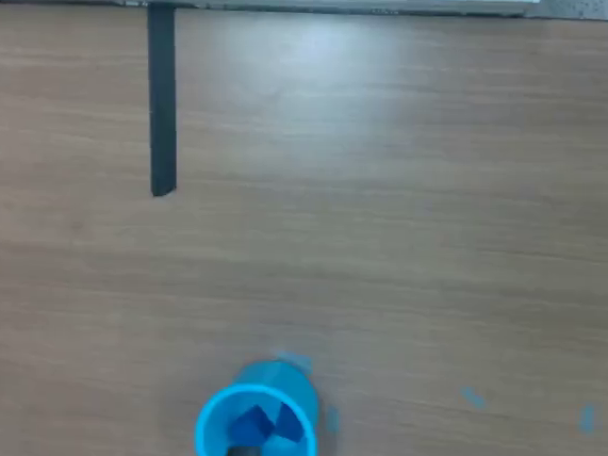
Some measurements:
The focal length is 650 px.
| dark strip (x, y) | 161,99 |
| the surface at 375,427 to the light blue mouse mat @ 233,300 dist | Not in view |
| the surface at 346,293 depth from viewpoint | 56.3 cm |
